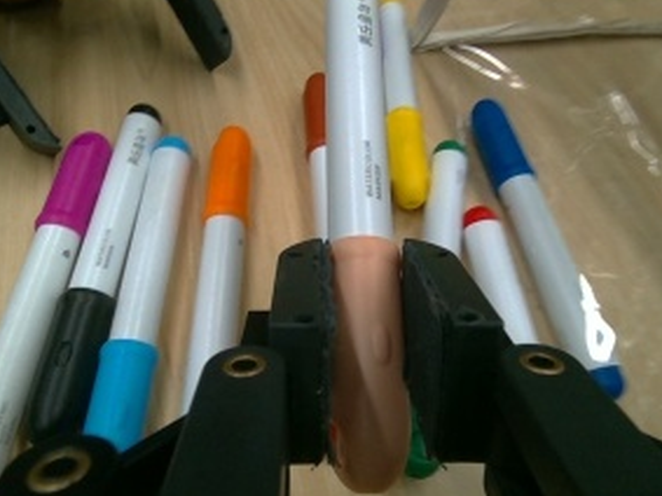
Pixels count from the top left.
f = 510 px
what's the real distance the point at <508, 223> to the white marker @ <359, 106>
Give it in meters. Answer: Around 0.106 m.
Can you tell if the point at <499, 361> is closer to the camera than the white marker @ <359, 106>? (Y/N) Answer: Y.
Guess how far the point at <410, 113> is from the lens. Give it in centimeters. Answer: Around 21.8 cm.
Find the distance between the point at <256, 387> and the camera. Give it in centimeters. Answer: Around 6.6 cm.
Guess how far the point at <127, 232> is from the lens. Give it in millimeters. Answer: Around 177 mm.
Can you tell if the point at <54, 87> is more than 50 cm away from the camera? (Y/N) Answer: N.
